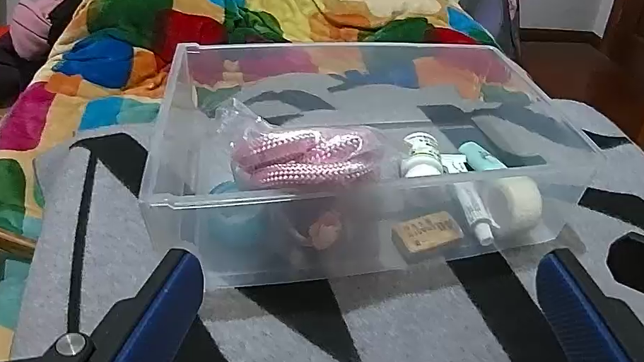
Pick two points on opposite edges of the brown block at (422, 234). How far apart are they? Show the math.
Real span ≈ 3.4 cm
Edge pixels: (397, 242), (456, 224)
Apparent span = √((456 − 397)² + (242 − 224)²) = 62 px
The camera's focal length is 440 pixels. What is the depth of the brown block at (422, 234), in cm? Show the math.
Depth = focal length × real span ÷ apparent span = 440 × 3.4 ÷ 62 = 24.1 cm
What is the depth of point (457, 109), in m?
0.387
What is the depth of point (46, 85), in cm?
51.5
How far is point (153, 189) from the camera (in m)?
0.171
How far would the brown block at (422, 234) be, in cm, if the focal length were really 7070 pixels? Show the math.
Depth = focal length × real span ÷ apparent span = 7070 × 3.4 ÷ 62 = 387.7 cm
